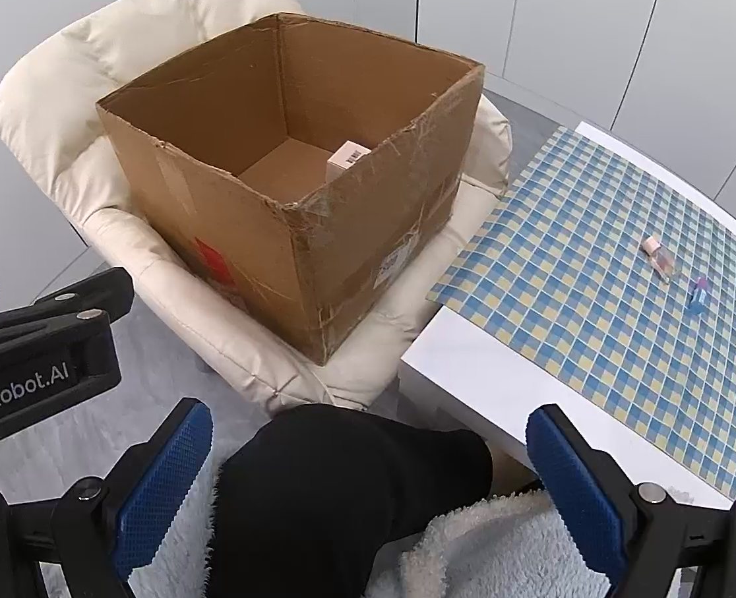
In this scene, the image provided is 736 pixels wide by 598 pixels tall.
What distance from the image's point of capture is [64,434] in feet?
2.487

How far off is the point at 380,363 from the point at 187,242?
0.243m

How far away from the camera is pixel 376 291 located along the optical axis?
1.385 ft

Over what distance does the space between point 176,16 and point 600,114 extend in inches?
53.94

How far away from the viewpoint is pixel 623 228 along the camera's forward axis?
1.511 ft

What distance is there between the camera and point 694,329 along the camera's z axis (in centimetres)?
37.8

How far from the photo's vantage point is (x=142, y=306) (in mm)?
949

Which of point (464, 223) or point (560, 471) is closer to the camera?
point (560, 471)

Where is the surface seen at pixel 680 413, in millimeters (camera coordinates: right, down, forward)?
(334, 123, 328)

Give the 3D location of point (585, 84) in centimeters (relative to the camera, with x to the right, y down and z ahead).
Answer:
(77.5, -75.7, 114.8)

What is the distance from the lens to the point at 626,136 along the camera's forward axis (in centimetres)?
116.9

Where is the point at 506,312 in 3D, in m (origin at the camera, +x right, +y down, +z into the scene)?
(0.141, 0.014, 0.397)

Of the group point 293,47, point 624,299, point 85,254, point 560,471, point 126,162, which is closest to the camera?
point 560,471

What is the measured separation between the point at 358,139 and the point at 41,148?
1.388 feet

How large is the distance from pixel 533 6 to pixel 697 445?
1408mm

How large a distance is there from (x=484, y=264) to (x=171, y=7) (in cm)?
57.4

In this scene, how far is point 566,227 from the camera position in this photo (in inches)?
18.12

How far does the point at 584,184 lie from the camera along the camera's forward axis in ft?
1.653

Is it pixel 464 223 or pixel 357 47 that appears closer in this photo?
pixel 357 47

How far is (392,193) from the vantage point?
0.312 metres

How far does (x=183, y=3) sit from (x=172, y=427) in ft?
2.098

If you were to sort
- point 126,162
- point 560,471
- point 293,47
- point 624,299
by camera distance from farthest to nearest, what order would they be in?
point 293,47 → point 624,299 → point 126,162 → point 560,471
